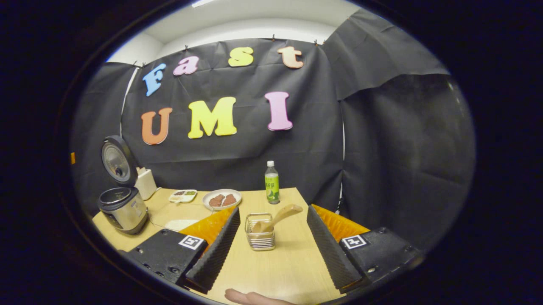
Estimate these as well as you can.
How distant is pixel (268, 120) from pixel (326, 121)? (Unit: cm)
39.7 centimeters
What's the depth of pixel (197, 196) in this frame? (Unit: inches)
25.7 inches
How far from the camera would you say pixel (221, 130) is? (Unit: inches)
33.3 inches
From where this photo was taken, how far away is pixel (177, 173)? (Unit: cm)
79.9 centimeters
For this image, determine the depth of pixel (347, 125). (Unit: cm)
79.2 centimeters
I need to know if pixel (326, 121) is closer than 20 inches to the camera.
no
